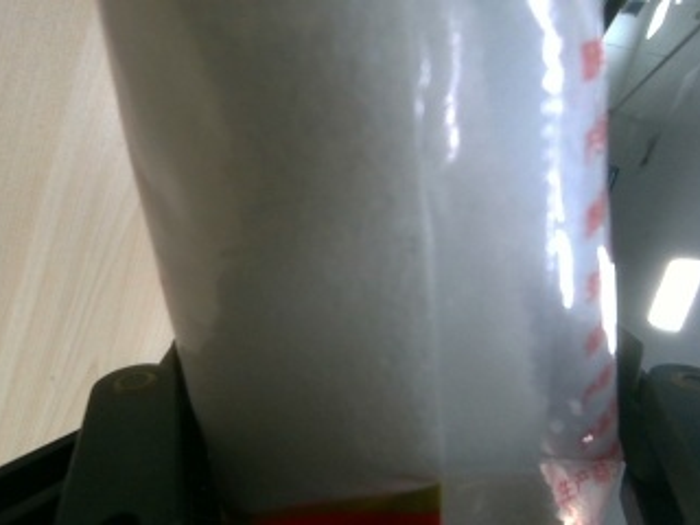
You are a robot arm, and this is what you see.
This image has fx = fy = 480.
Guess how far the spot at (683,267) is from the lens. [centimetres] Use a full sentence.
Relative to the camera, the spot at (683,267) sits at a depth of 268.3 centimetres.
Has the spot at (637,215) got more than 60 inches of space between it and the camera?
yes
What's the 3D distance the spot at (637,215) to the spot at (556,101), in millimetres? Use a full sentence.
The distance separating the spot at (637,215) and the spot at (556,101) is roughly 3371 millimetres.
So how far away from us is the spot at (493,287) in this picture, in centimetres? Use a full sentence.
Looking through the camera, the spot at (493,287) is about 6.4 centimetres away.
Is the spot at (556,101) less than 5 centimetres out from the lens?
no
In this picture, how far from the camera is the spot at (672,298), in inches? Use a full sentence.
The distance between the lens and the spot at (672,298) is 107.1 inches.
